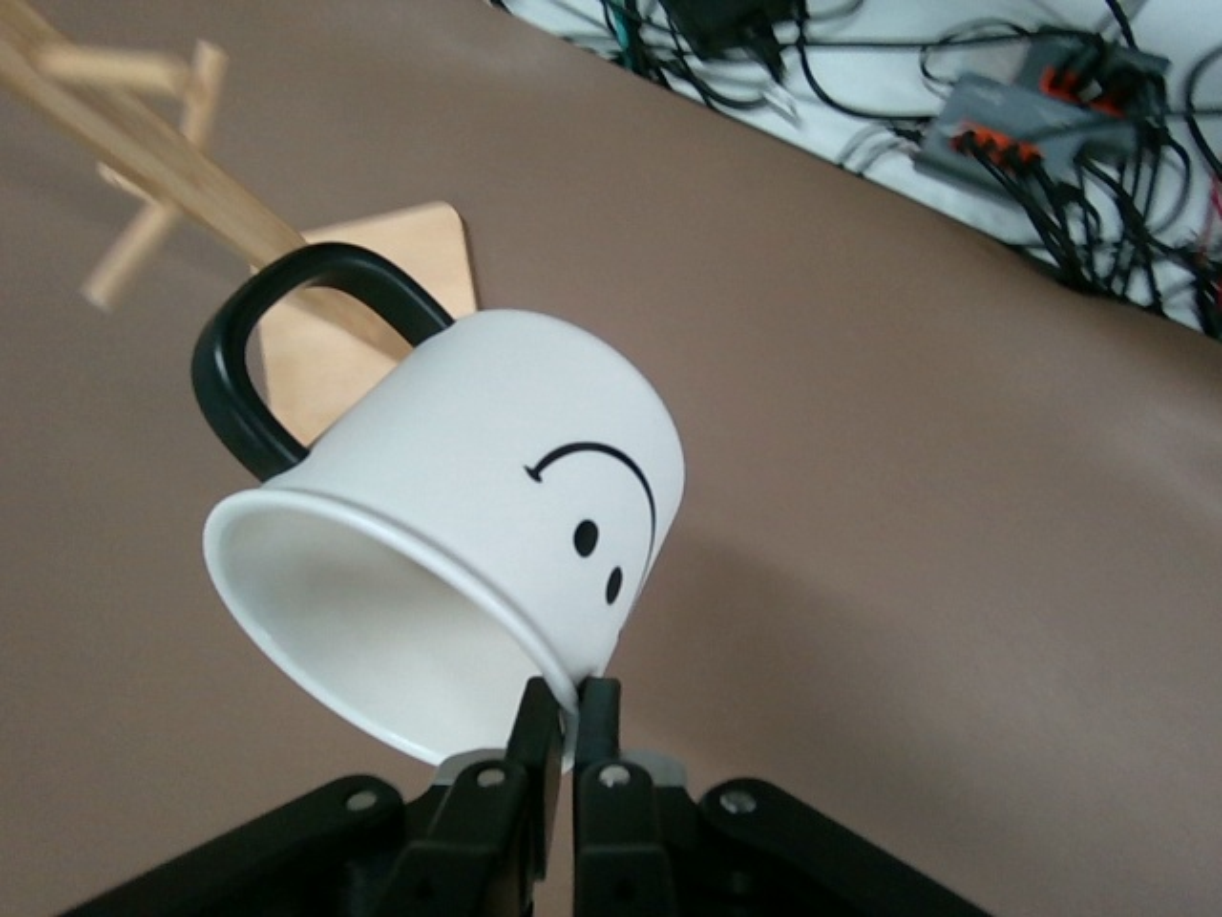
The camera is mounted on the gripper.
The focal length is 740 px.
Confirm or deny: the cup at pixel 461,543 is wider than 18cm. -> Nope
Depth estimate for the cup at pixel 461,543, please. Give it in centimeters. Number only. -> 13.7
